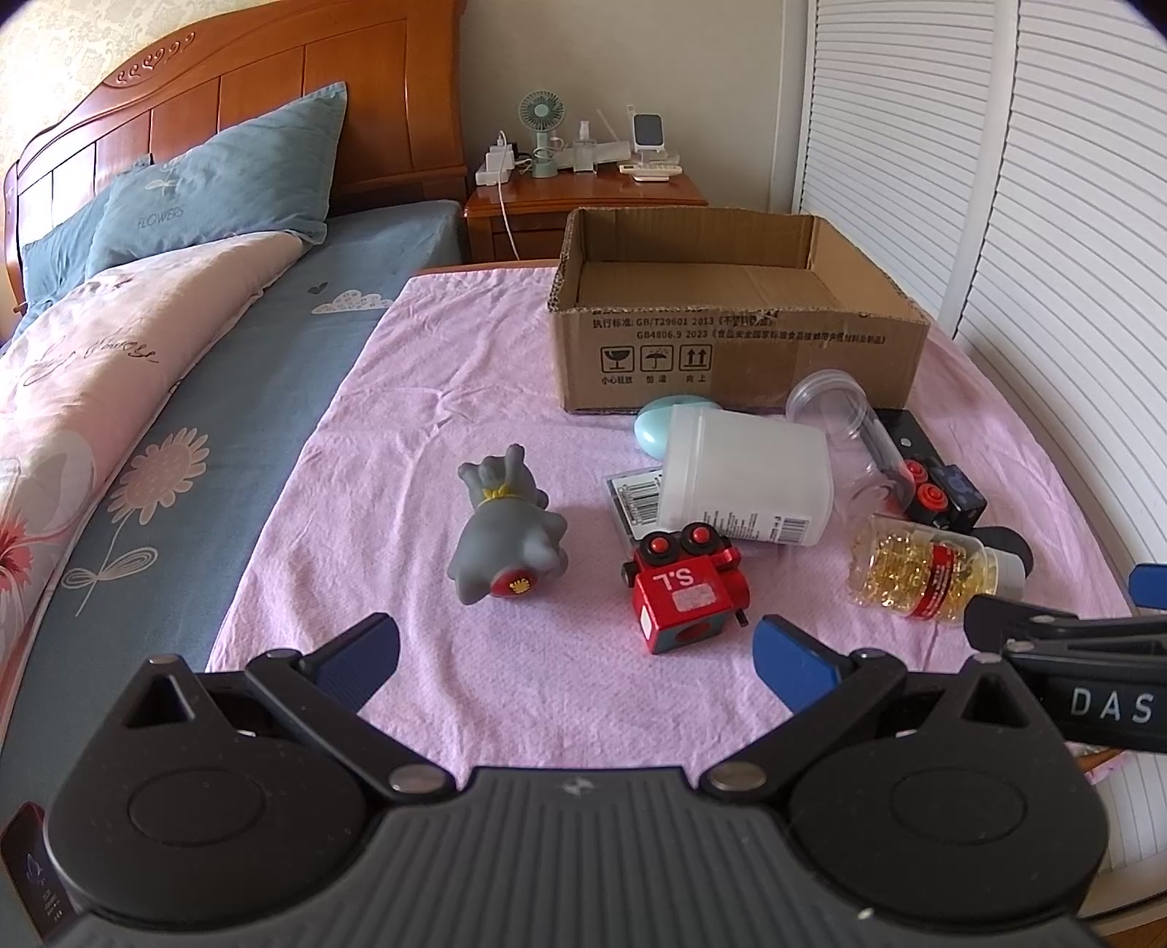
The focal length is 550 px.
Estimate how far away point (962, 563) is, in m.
0.206
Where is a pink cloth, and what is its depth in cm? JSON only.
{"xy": [548, 680], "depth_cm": 23.0}
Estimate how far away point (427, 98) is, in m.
0.918
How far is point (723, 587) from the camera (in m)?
0.228
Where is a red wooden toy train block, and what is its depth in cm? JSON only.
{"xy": [686, 584], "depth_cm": 22.9}
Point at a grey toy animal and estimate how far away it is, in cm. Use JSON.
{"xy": [508, 545], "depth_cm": 23.6}
